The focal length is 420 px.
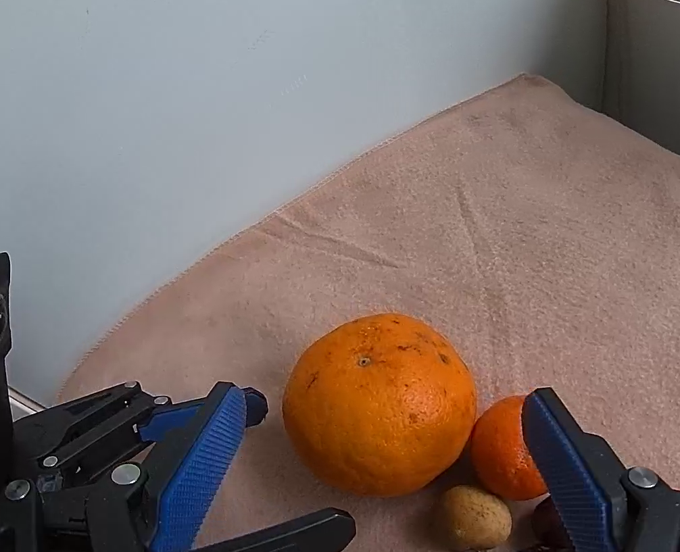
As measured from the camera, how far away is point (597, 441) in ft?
0.251

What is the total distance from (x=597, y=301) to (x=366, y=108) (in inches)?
7.15

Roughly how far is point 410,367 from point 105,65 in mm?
193

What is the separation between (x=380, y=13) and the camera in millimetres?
214

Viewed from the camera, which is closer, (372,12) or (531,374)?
(531,374)

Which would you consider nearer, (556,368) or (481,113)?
(556,368)

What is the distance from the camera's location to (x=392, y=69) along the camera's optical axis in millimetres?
245

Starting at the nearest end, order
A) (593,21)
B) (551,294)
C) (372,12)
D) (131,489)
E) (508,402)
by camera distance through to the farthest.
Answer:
1. (131,489)
2. (508,402)
3. (551,294)
4. (372,12)
5. (593,21)

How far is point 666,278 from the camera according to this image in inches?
6.38

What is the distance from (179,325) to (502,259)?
19.0 centimetres

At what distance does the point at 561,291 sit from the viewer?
182 millimetres

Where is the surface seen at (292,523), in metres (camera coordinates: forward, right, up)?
(0.103, -0.015, -0.070)

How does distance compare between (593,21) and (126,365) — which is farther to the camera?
(593,21)

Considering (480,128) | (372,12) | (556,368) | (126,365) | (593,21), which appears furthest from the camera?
(593,21)

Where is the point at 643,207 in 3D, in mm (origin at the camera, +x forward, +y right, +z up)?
(191, 173, 41)

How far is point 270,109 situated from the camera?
0.223 m

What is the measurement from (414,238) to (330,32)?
0.130 metres

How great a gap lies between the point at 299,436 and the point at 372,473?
0.029m

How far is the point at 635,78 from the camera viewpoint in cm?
31.1

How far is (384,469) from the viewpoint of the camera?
4.84 inches

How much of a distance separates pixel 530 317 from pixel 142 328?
22.5cm

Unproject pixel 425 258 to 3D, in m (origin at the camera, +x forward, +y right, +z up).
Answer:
(0.220, 0.046, 0.010)

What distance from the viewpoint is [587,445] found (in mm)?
75
